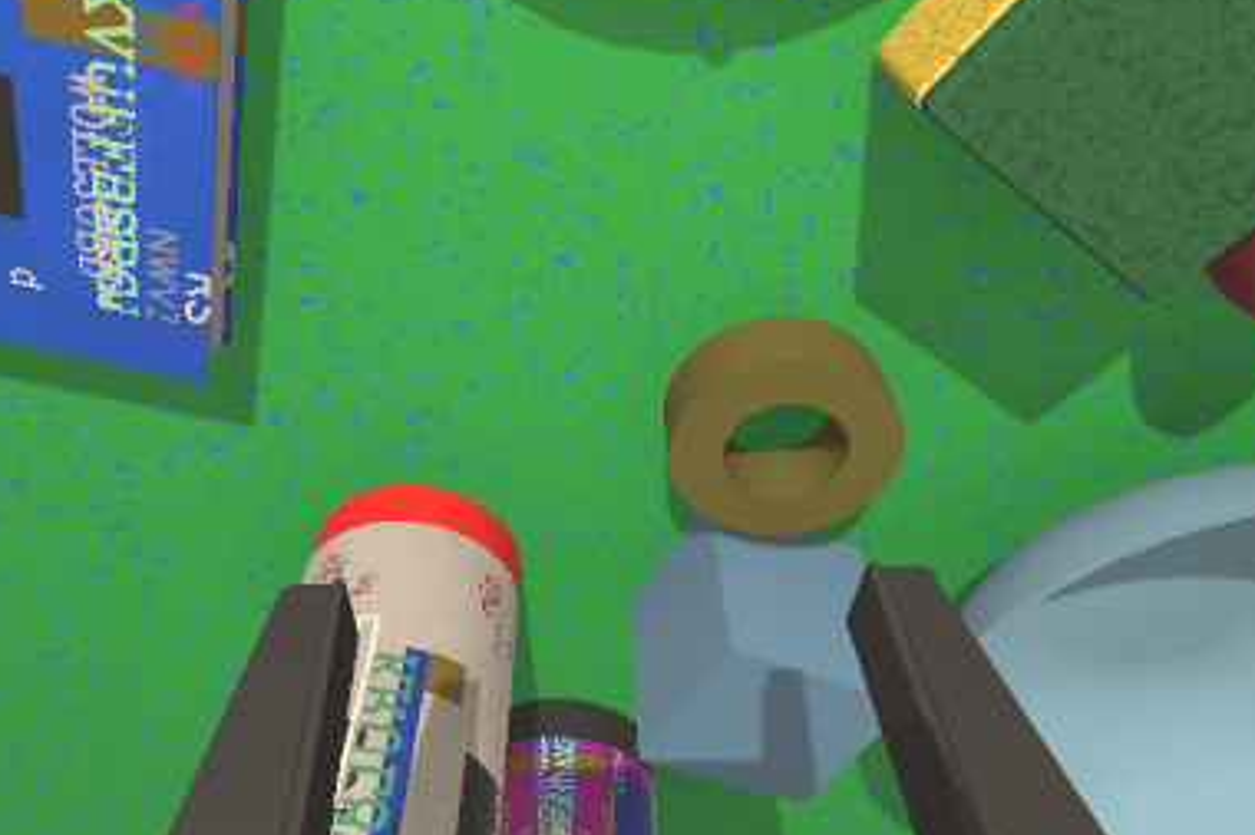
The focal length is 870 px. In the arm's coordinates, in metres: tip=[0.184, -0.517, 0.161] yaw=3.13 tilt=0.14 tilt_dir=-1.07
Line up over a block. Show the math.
Block: at (751, 661)
Spot straight below the gripper: (599, 230)
Gap right in the picture ≈ 0.039 m
Gap up in the picture ≈ -0.093 m
Picture right, in the arm's axes = (cos(yaw), sin(yaw)) = (cos(3.13), sin(3.13)) = (-1.000, 0.012)
Picture up, in the arm's axes = (-sin(yaw), cos(yaw)) = (-0.012, -1.000)
Move = gap right × picture right + gap up × picture up = 0.039 × (-1.000, 0.012) + (-0.093) × (-0.012, -1.000) = (-0.038, 0.093) m
Goal = tip + move = (0.184, -0.517) + (-0.038, 0.093) = (0.146, -0.424) m
Distance to move = √((-0.038)² + 0.093²) = 0.100 m
Lined up already (within 0.02 m)? 0.100 ≥ 0.02, so no
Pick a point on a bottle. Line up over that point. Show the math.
Bottle: at (407, 810)
Spot straight below the gripper: (599, 230)
Gap right in the picture ≈ -0.039 m
Gap up in the picture ≈ -0.089 m
Picture right, in the arm's axes = (cos(yaw), sin(yaw)) = (cos(3.13), sin(3.13)) = (-1.000, 0.012)
Picture up, in the arm's axes = (-sin(yaw), cos(yaw)) = (-0.012, -1.000)
Move = gap right × picture right + gap up × picture up = -0.039 × (-1.000, 0.012) + (-0.089) × (-0.012, -1.000) = (0.040, 0.089) m
Goal = tip + move = (0.184, -0.517) + (0.040, 0.089) = (0.224, -0.428) m
Distance to move = √(0.040² + 0.089²) = 0.098 m
Lined up already (within 0.02 m)? 0.098 ≥ 0.02, so no
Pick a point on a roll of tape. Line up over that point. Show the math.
Roll of tape: at (800, 470)
Spot straight below the gripper: (599, 230)
Gap right in the picture ≈ 0.057 m
Gap up in the picture ≈ -0.067 m
Picture right, in the arm's axes = (cos(yaw), sin(yaw)) = (cos(3.13), sin(3.13)) = (-1.000, 0.012)
Picture up, in the arm's axes = (-sin(yaw), cos(yaw)) = (-0.012, -1.000)
Move = gap right × picture right + gap up × picture up = 0.057 × (-1.000, 0.012) + (-0.067) × (-0.012, -1.000) = (-0.056, 0.068) m
Goal = tip + move = (0.184, -0.517) + (-0.056, 0.068) = (0.128, -0.449) m
Distance to move = √((-0.056)² + 0.068²) = 0.088 m
Lined up already (within 0.02 m)? 0.088 ≥ 0.02, so no
